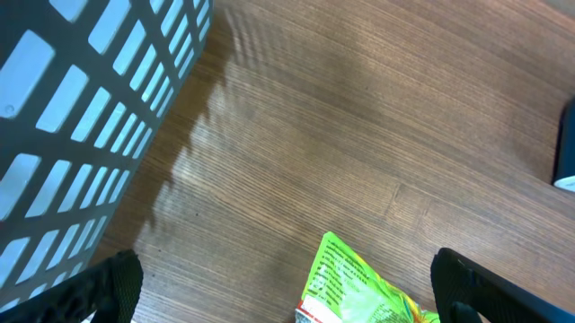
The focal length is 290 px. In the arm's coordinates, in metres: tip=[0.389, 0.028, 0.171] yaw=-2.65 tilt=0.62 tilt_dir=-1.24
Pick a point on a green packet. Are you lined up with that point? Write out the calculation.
Green packet: at (348, 295)
Spot straight below the gripper: (264, 228)
Offset right in the image: about 0.071 m
Offset up in the image: about -0.055 m
Image right, in the arm's axes = (cos(yaw), sin(yaw)) = (cos(-2.65), sin(-2.65)) = (-0.882, -0.472)
Image up, in the arm's axes = (-sin(yaw), cos(yaw)) = (0.472, -0.882)
Move = offset right * image right + offset up * image up = 0.071 * (-0.882, -0.472) + (-0.055) * (0.472, -0.882) = (-0.089, 0.015) m
New position = tip + move = (0.389, 0.028) + (-0.089, 0.015) = (0.300, 0.043) m
Distance to move = sqrt((-0.089)^2 + 0.015^2) = 0.090 m
Lined up (within 0.02 m)? 0.090 >= 0.02, so no
